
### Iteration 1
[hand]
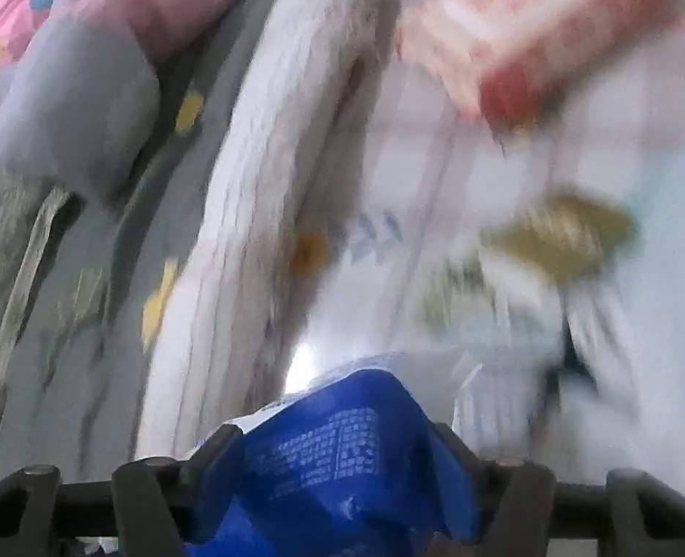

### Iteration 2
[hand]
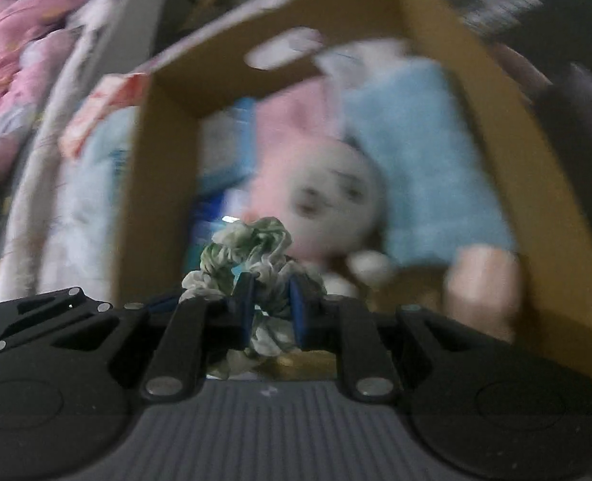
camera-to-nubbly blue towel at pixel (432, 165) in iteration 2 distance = 24.0 centimeters
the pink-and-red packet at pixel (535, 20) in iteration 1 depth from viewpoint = 32.8 centimeters
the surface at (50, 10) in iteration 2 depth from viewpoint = 105.8 centimeters
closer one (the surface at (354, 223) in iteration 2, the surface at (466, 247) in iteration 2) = The surface at (466, 247) in iteration 2
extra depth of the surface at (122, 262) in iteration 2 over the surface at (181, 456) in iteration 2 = 20.8 centimeters
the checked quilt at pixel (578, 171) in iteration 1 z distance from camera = 33.0 centimeters
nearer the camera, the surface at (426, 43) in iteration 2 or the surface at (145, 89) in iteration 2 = The surface at (426, 43) in iteration 2
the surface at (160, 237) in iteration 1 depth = 46.0 centimeters
